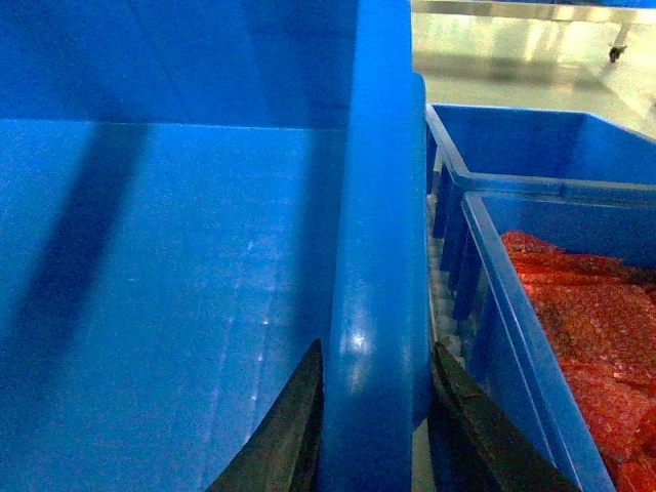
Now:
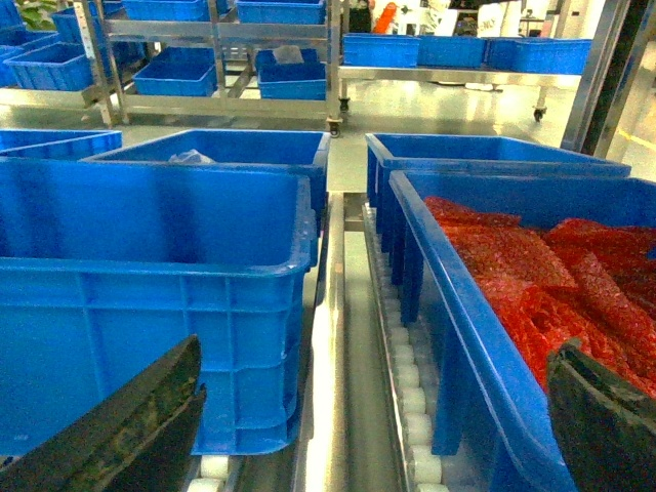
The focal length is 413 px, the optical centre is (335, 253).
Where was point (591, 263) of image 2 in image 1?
out of view
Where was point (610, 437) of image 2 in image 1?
on the gripper
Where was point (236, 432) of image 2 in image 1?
out of view
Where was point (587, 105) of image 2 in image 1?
out of view
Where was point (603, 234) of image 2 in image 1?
out of view
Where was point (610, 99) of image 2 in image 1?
out of view
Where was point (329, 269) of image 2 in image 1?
hidden
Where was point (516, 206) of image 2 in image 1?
[612, 238]
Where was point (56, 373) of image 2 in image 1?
out of view
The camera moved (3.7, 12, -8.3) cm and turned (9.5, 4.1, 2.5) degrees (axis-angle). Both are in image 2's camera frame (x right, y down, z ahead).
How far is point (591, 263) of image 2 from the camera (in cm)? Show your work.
Same point in image 1: out of view, so can't triangulate
Depth by eye ≈ 44.9 cm
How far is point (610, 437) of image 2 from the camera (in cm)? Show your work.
Same point in image 1: it moves with the camera, so can't triangulate
Depth by eye ≈ 7.9 cm
